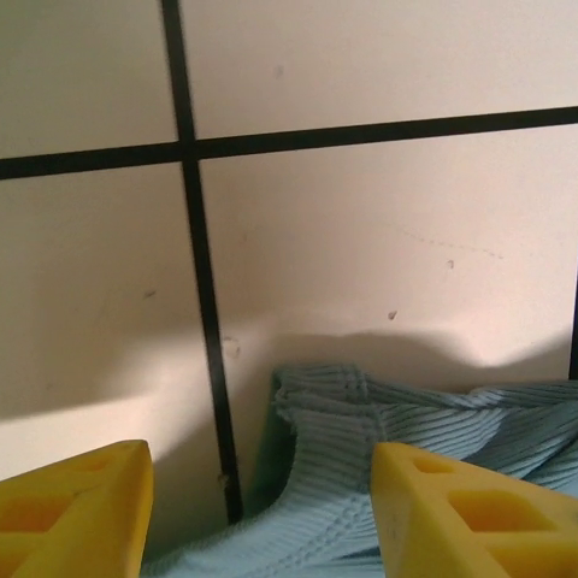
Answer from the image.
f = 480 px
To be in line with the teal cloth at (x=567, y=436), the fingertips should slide 82 millimetres to the right.
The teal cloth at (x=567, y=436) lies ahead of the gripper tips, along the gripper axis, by 27 millimetres.
